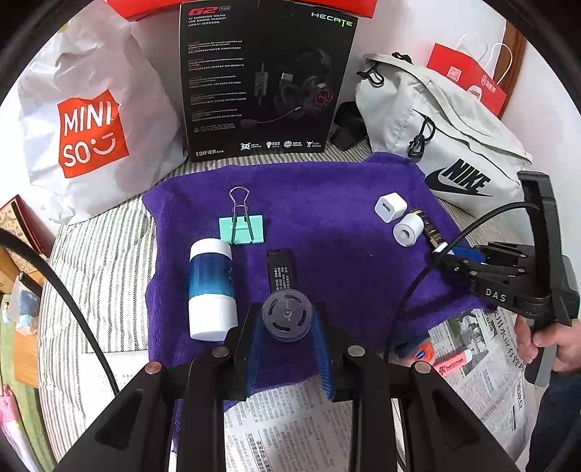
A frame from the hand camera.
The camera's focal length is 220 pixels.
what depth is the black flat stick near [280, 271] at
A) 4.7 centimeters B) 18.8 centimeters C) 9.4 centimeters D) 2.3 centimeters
B) 18.8 centimeters
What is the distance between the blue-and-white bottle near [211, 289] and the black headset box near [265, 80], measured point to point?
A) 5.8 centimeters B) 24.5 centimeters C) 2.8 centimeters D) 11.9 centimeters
B) 24.5 centimeters
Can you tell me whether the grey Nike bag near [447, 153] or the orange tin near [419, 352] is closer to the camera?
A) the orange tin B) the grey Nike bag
A) the orange tin
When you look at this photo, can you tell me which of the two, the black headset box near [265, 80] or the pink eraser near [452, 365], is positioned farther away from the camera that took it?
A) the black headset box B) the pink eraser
A) the black headset box
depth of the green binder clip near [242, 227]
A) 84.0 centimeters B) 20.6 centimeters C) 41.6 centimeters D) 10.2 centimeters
B) 20.6 centimeters
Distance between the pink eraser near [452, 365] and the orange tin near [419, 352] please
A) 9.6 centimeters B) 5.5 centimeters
B) 5.5 centimeters
